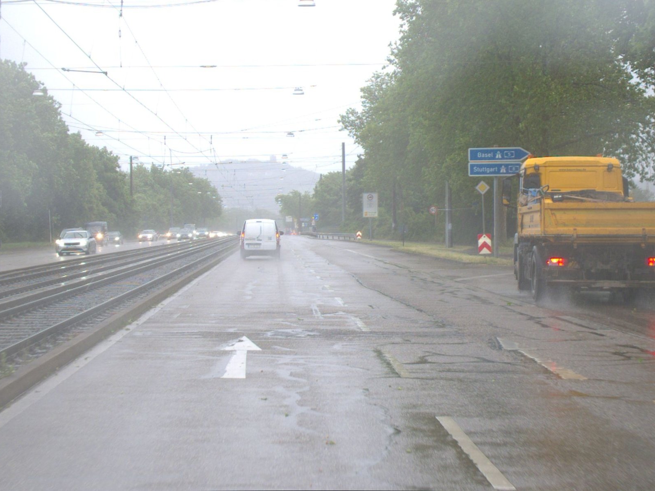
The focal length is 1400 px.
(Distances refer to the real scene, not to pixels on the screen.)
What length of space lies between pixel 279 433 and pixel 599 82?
59.2 metres

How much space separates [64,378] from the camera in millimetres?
13957

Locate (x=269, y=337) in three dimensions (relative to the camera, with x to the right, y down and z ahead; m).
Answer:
(-0.78, 1.24, 18.92)

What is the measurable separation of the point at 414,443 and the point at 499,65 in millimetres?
58694

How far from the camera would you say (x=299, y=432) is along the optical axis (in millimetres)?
10477

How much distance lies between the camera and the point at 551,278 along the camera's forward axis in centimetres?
2739

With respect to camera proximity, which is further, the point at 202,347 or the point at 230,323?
the point at 230,323

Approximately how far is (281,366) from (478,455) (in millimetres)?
6022

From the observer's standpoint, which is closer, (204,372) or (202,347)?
(204,372)

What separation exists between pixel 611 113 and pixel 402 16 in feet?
45.3

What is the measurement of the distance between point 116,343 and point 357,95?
41.0 meters

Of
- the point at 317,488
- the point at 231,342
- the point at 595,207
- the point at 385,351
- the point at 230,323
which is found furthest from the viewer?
the point at 595,207

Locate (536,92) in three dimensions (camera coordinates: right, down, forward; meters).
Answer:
(9.17, -6.69, 61.58)

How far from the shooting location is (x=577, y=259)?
26.2 meters

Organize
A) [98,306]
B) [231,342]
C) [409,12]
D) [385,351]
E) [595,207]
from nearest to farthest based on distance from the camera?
1. [385,351]
2. [231,342]
3. [595,207]
4. [98,306]
5. [409,12]

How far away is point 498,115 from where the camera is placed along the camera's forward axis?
66368 mm

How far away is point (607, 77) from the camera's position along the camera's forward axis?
67439 millimetres

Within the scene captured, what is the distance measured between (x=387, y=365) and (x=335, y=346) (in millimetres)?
2561

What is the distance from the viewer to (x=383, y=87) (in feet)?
189

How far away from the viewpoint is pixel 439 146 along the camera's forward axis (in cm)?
6995

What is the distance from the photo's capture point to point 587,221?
25.8 meters

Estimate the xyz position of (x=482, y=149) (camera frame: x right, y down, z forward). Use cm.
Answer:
(633, -387, 5738)

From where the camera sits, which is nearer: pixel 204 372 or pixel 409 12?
pixel 204 372
